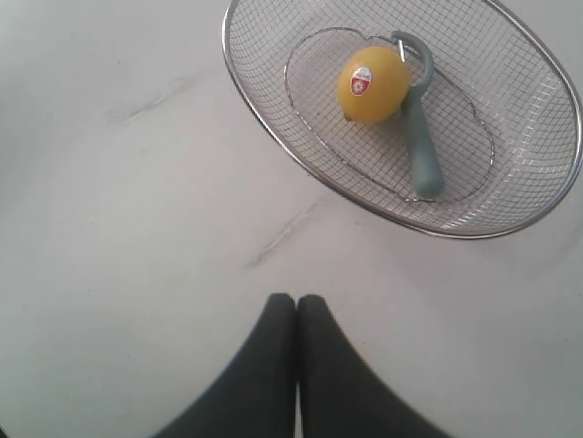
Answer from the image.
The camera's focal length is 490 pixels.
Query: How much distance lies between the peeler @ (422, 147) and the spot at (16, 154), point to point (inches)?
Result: About 14.1 in.
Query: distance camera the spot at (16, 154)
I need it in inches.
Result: About 17.6 in.
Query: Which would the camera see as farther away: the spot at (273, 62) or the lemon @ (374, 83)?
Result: The spot at (273, 62).
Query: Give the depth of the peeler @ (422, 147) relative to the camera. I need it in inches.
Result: About 16.0 in.
